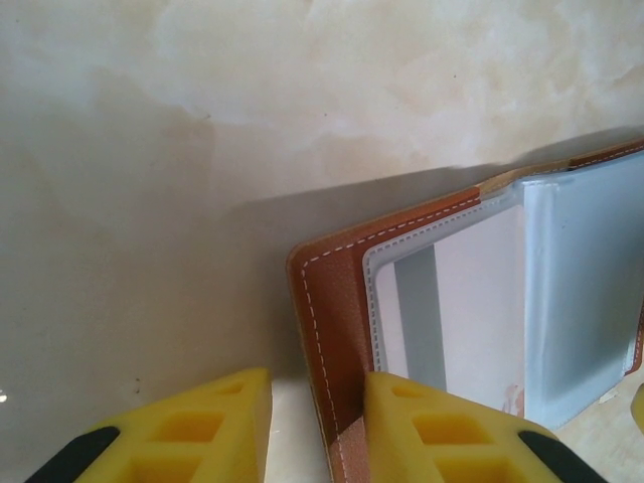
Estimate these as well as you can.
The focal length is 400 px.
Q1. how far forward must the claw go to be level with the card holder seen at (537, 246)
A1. 0.037 meters

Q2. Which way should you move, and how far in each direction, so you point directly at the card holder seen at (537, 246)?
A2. right by 0.066 meters; up by 0.020 meters

